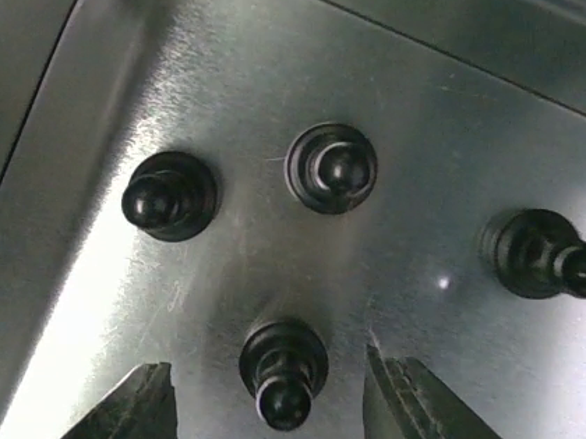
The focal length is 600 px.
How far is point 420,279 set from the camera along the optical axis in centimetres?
11.2

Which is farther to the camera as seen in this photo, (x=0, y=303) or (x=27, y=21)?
(x=0, y=303)

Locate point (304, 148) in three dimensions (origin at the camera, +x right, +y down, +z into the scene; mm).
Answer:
(2, -12, 101)

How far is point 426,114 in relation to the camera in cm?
10.8

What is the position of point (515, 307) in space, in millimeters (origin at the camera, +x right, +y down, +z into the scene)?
(41, 16, 113)

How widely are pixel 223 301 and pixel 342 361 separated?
2.5cm

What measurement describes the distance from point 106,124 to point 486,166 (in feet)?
0.227

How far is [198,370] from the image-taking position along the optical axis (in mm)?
113

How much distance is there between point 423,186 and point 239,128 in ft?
0.115

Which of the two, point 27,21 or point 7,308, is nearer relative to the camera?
point 27,21

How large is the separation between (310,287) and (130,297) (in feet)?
0.109

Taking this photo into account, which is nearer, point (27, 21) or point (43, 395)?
point (27, 21)

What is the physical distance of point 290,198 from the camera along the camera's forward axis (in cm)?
10.9

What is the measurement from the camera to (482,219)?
0.363 feet

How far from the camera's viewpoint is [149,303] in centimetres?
11.1

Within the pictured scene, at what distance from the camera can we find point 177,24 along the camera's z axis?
0.105 metres

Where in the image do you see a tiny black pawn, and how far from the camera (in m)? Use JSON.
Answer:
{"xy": [283, 370], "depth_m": 0.102}

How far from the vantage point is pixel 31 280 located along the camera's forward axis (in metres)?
0.110
